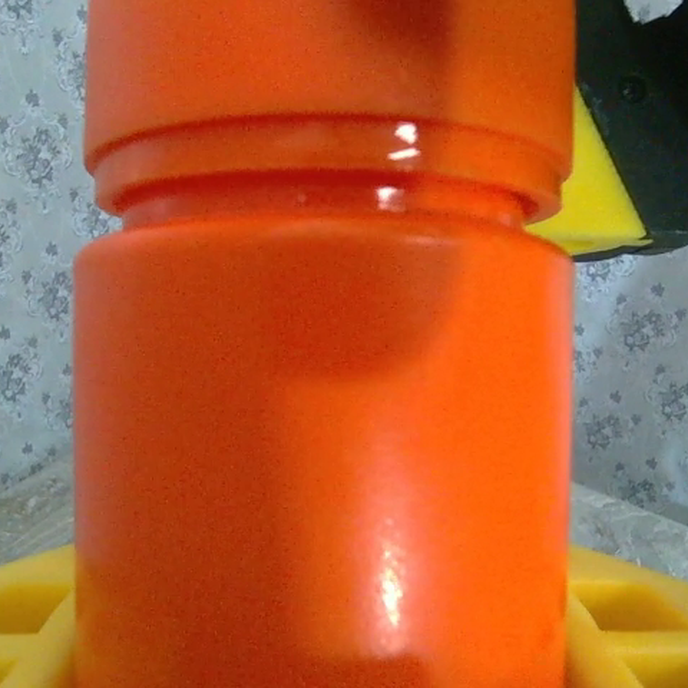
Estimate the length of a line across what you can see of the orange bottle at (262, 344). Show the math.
True size ≈ 5.2 cm
Endpoints: (75, 344), (571, 344)
Size in the image = 571 − 75 = 496 px
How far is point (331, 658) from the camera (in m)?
0.049
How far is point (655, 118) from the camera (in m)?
0.106
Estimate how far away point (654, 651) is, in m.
0.056
